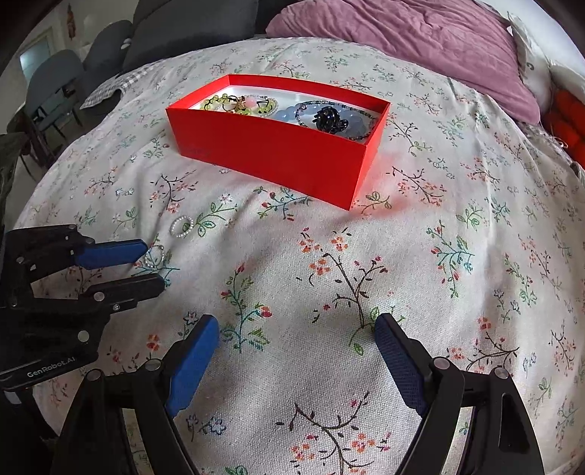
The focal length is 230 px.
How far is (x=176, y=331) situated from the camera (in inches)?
4.59

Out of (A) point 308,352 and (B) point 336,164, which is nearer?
(A) point 308,352

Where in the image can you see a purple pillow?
[409,35]

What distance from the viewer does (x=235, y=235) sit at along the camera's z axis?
0.153m

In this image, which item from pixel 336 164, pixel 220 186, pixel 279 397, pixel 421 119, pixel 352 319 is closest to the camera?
pixel 279 397

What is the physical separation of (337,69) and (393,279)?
348 millimetres

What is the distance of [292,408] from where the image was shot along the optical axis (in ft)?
0.292

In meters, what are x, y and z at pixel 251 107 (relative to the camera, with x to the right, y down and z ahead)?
(-0.038, -0.122, 0.191)

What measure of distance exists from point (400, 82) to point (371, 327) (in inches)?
14.56

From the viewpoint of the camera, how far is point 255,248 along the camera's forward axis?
14.5 centimetres

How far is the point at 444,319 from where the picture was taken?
0.372 feet

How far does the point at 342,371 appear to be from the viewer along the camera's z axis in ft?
0.329

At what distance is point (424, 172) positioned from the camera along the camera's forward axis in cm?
18.9

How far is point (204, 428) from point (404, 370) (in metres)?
0.099

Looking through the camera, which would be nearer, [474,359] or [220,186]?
[474,359]

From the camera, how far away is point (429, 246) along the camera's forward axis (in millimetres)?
140

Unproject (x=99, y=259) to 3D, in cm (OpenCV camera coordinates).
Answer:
(-13.7, 1.2, 12.2)

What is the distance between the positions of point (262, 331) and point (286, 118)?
0.154 metres
